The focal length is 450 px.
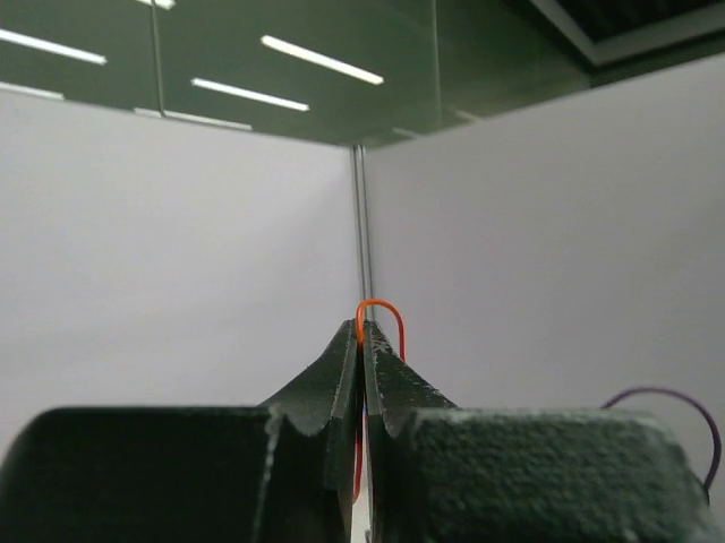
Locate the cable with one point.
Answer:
(384, 303)

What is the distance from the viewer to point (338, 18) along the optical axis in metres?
2.005

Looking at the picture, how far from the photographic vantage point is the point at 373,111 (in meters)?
2.161

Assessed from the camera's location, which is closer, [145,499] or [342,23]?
[145,499]

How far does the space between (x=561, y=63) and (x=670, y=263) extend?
2750 millimetres

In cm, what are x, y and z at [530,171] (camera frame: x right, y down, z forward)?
(33.3, -21.6, 89.3)

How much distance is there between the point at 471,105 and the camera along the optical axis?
110.85 inches

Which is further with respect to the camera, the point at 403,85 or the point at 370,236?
the point at 403,85

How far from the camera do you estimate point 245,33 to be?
1.651 meters

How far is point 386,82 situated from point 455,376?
170.7 centimetres

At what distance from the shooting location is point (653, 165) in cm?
75.0

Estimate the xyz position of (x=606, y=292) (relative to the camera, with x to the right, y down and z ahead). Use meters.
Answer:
(0.449, 0.026, 0.822)

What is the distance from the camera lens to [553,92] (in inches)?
119.51

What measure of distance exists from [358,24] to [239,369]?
1.842m

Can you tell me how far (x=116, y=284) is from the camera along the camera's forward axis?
29.20 inches

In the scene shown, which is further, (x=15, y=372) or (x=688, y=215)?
(x=688, y=215)

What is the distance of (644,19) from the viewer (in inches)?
93.98

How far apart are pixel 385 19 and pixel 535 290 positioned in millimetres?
1904
